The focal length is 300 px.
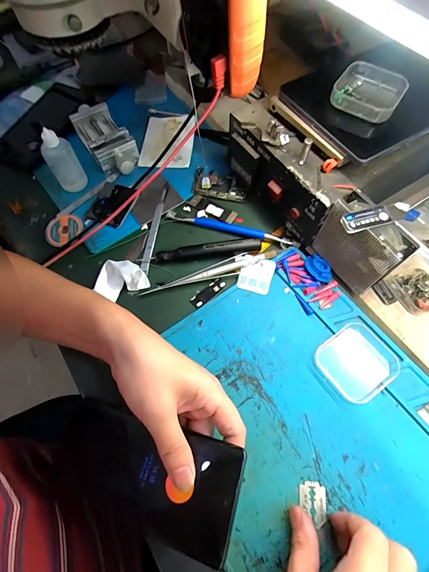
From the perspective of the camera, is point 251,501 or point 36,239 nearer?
point 251,501

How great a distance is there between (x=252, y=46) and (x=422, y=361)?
13.10 inches

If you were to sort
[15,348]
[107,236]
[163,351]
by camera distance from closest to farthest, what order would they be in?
[163,351], [107,236], [15,348]

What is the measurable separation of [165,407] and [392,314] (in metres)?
0.26

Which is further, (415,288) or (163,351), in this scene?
(415,288)

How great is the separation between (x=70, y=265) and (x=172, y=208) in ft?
0.47

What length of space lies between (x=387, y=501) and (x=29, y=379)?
3.643ft

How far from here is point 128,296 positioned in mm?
347

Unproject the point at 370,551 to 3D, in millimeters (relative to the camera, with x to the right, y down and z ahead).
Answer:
(100, 170, 194)

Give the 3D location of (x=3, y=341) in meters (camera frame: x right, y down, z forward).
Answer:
(-0.710, 0.186, 1.022)

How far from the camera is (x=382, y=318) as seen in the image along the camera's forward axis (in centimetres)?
33.2

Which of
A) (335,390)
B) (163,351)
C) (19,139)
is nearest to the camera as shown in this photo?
(163,351)

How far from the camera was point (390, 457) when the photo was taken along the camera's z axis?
27.2 centimetres

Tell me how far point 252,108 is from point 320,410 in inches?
12.96

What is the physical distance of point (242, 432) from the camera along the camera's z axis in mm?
240

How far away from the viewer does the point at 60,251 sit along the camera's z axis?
1.147 ft

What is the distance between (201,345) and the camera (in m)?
0.32

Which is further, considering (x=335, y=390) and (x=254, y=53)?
(x=335, y=390)

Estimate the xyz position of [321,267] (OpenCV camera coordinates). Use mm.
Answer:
(120, -20, 341)

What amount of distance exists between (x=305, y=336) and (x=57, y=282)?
252 millimetres

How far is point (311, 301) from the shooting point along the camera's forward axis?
13.04 inches

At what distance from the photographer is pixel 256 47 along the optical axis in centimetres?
24.6

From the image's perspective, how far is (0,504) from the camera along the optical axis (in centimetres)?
23.4
